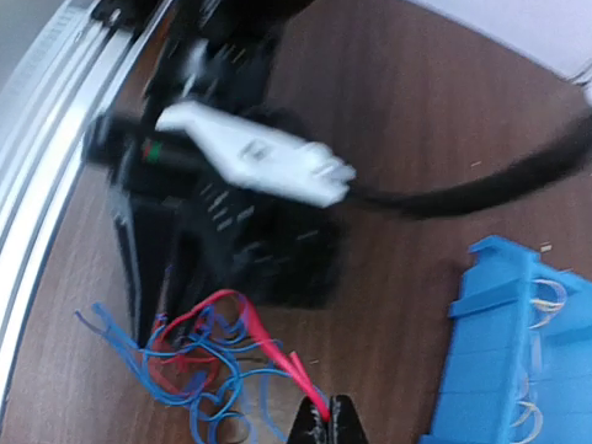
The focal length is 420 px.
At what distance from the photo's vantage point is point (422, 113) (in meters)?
0.479

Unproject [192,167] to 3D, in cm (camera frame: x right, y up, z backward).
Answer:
(-4.0, 2.0, -15.6)

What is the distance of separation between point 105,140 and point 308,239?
9.4 cm

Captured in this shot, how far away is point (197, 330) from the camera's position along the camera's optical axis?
0.333 m

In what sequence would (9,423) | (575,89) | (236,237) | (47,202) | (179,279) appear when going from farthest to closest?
(575,89) → (47,202) → (9,423) → (179,279) → (236,237)

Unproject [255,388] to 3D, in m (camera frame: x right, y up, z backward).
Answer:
(-0.034, -0.138, -0.328)

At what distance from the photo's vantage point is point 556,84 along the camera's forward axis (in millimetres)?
602

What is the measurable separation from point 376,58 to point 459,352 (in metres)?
0.360

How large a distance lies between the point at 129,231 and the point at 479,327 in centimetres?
31.2

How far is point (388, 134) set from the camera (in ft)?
1.488

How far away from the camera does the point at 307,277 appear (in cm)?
11.2

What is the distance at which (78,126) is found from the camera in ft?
1.188

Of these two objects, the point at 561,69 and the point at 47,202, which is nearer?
the point at 47,202

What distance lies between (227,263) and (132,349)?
255 mm

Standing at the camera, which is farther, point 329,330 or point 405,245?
point 405,245

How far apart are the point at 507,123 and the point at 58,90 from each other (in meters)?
0.563

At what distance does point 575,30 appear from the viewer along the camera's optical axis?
0.578m

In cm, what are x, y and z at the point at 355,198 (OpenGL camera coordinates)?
(5.9, 2.3, -41.3)

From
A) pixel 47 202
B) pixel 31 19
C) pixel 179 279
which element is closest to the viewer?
pixel 179 279

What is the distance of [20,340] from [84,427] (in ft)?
0.288

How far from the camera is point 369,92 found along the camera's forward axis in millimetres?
469

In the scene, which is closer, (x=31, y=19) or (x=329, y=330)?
(x=329, y=330)

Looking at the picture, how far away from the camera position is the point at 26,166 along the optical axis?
334 mm
